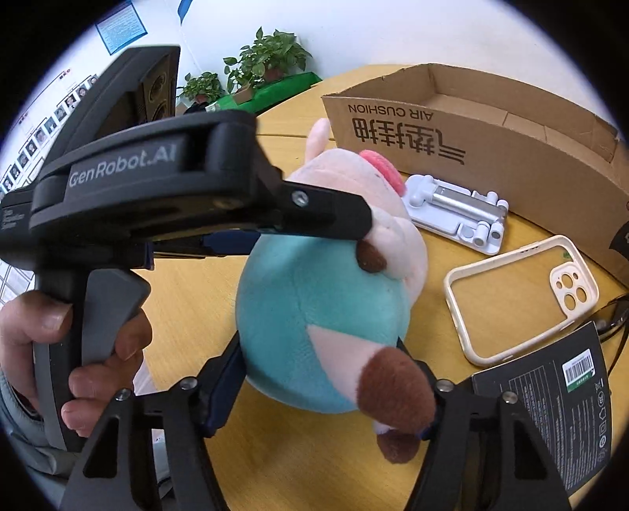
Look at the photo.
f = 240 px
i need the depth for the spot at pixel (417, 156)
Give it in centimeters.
19.5 cm
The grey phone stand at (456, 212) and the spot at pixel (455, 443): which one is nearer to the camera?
the spot at pixel (455, 443)
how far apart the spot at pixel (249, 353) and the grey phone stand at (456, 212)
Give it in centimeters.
17.8 cm
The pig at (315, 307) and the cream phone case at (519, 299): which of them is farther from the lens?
the cream phone case
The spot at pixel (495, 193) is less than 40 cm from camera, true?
yes
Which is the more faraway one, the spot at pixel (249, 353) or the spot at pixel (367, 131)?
the spot at pixel (367, 131)
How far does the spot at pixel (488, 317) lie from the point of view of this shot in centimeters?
12.2 cm
